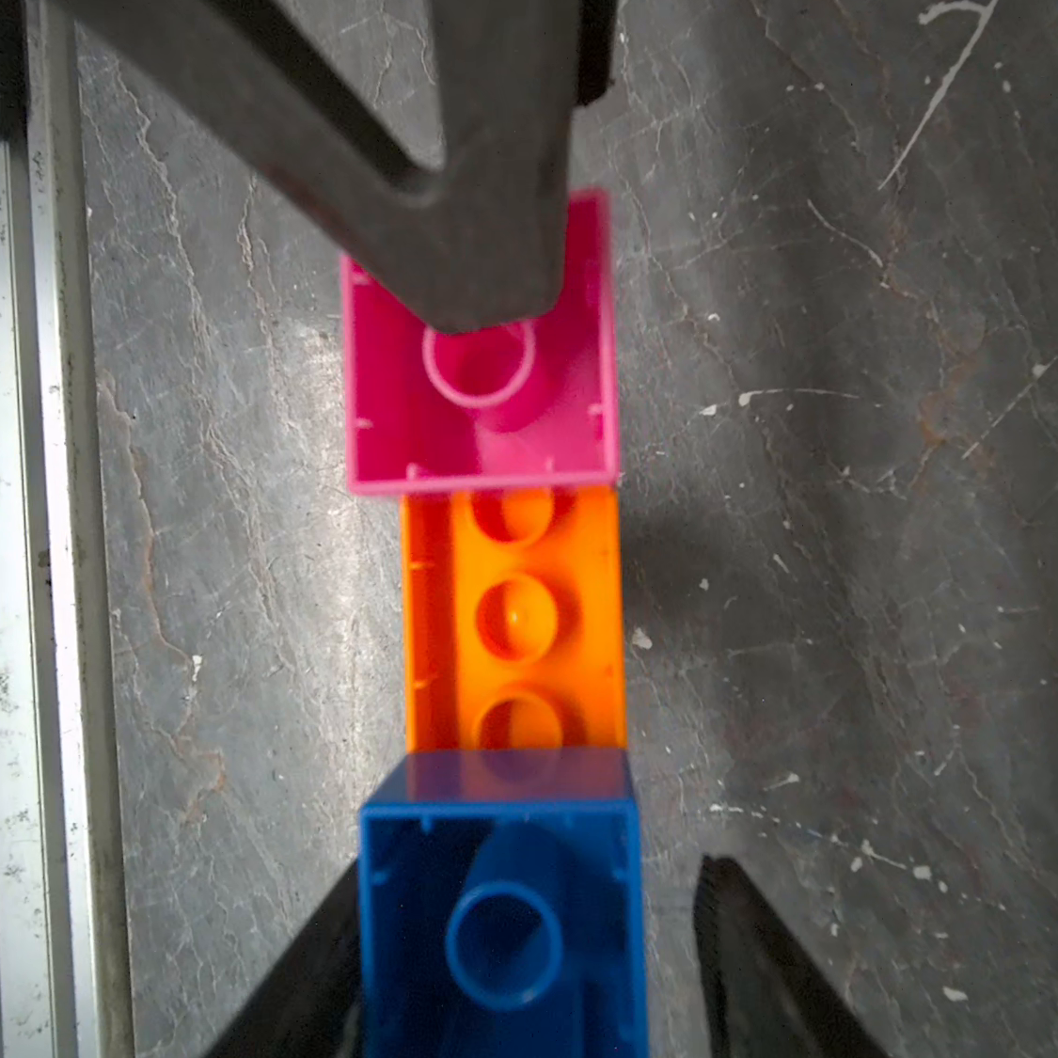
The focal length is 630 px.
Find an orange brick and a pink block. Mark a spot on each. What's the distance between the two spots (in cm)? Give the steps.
Orange brick: at (513, 590), depth ≈ 8.9 cm
Pink block: at (482, 410), depth ≈ 7.8 cm
Difference across the image ≈ 2.2 cm
Depth difference = 8.9 - 7.8 = 1.1 cm
Total distance = √(difference across the image² + depth difference²) = √(2.2² + 1.1²) = 2.5 cm
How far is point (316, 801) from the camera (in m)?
0.23
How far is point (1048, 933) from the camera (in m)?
0.20
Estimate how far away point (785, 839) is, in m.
0.21
